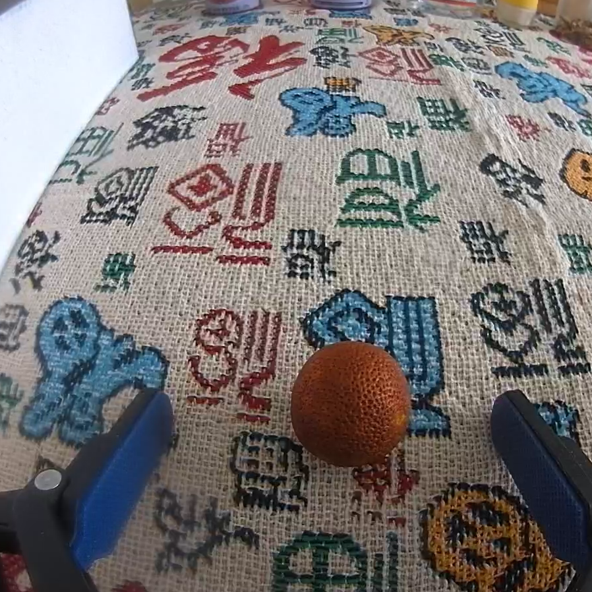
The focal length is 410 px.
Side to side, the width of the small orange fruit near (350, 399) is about 2.8 centimeters.
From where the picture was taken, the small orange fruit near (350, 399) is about 8.5 centimeters away.
